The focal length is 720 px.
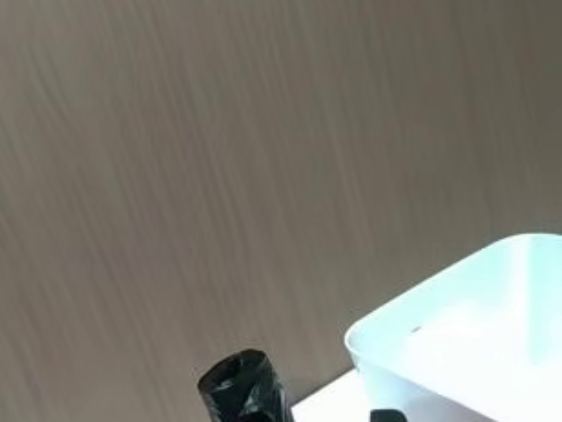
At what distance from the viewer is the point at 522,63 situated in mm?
763

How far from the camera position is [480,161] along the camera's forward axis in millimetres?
746

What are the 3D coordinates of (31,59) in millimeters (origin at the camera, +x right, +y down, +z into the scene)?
(-178, -109, 497)

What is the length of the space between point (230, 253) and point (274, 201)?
0.059 meters

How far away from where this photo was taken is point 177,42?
556 millimetres

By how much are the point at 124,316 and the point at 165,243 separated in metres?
0.066

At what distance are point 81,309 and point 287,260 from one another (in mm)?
188

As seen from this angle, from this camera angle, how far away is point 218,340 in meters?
0.606

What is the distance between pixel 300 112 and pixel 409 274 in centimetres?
20.2

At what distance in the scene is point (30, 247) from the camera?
20.08 inches

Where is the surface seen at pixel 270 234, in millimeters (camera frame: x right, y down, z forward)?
(-10, 20, 622)

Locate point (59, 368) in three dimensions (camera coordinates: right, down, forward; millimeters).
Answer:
(-169, 120, 532)

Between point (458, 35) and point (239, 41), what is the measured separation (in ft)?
0.789

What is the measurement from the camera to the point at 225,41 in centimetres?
57.7

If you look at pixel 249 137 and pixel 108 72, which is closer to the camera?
pixel 108 72

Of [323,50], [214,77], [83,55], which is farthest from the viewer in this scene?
[323,50]

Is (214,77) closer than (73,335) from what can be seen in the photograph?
No

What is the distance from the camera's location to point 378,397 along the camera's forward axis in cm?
48.9

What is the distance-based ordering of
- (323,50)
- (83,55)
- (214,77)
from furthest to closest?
1. (323,50)
2. (214,77)
3. (83,55)

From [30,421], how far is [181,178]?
0.220 meters

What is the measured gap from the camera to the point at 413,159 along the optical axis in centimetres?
69.8

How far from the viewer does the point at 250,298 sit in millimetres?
619

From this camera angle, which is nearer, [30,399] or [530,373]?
[30,399]
